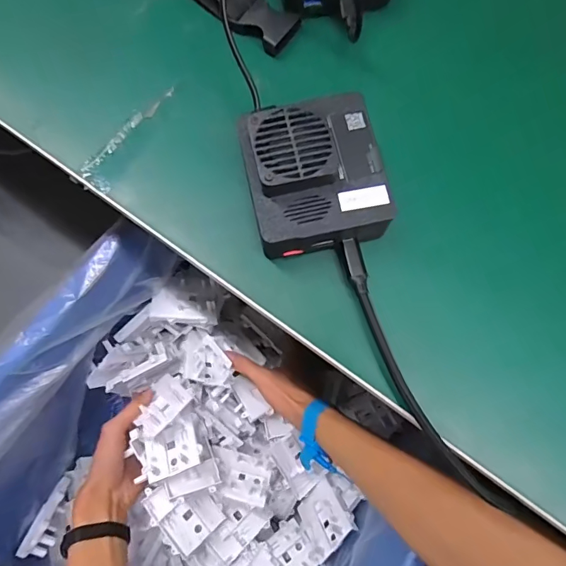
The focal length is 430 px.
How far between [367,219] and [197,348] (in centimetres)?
36.6

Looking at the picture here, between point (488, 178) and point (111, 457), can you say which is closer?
point (111, 457)

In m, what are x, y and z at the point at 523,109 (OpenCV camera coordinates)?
(0.284, -0.205, 0.504)

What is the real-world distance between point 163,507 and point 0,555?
0.218m

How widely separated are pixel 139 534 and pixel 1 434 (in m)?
0.213

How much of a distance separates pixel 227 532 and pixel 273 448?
0.355ft

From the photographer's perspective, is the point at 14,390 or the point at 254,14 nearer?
the point at 254,14

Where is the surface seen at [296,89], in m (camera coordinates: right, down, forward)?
(0.009, -0.132, 0.293)

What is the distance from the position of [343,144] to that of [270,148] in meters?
0.043

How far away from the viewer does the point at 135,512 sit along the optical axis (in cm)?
52.2

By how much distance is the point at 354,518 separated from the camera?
0.495m

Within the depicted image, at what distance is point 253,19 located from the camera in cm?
27.4

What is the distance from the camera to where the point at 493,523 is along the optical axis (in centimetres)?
28.1

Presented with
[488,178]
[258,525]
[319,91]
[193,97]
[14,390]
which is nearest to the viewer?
[193,97]

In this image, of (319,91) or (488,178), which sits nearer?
(319,91)

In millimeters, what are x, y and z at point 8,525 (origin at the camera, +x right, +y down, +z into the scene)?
(-343, 303, 533)

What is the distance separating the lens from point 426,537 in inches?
12.65

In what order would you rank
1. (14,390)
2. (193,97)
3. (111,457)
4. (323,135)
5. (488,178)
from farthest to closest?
(488,178) > (111,457) > (14,390) > (193,97) > (323,135)

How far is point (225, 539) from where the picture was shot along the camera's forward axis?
50.9 cm

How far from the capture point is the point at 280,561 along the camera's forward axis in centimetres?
51.8

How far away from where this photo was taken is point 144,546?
51.5cm

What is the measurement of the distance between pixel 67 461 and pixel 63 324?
30.8 cm

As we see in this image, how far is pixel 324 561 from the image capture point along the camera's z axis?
48.8cm
